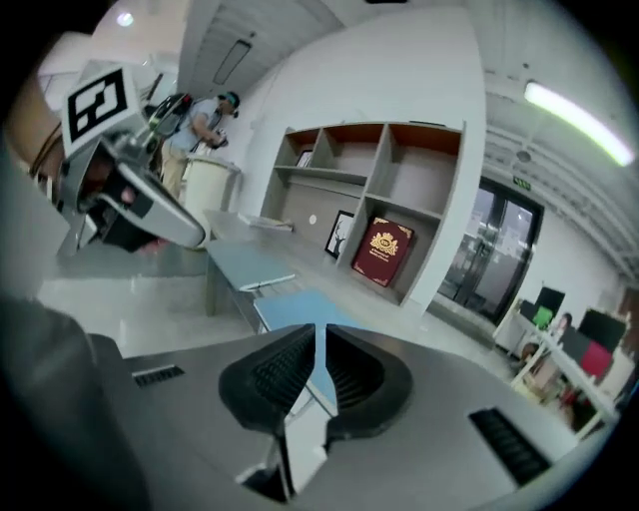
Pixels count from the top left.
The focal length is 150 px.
- Range to point (401, 295)? A rough figure will do. Reply in plain English.
- The camera's distance to point (401, 295) comes out to 19 in.
- In this image, which is closer: point (239, 142) or point (243, 236)? Reply in plain English.
- Between point (239, 142) and point (243, 236), the one more in the foreground is point (243, 236).
- Which is at a greater distance from the camera, point (204, 317) or the red book at (384, 252)? Reply in plain English.
- Comparing the red book at (384, 252) and point (204, 317), the more distant object is point (204, 317).
